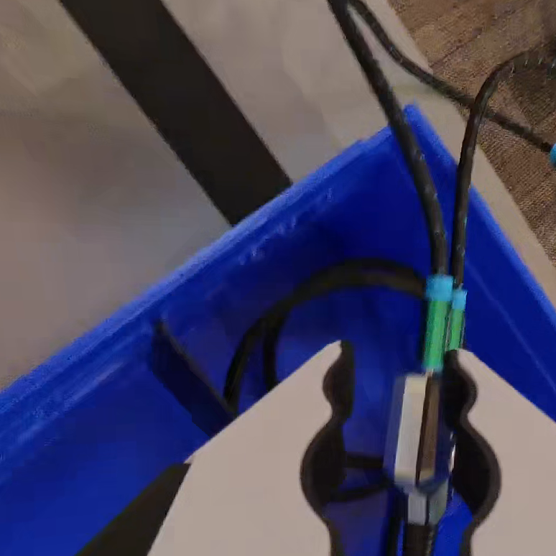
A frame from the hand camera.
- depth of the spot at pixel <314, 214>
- 31.7 centimetres
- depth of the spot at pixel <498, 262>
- 27.6 centimetres
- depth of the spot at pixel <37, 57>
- 33.6 centimetres
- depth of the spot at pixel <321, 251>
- 35.1 centimetres
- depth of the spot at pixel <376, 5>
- 41.7 centimetres
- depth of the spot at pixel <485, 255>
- 28.0 centimetres
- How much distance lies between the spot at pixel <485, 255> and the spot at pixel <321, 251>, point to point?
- 10.3 centimetres
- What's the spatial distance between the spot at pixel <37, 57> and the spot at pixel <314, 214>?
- 14.6 centimetres
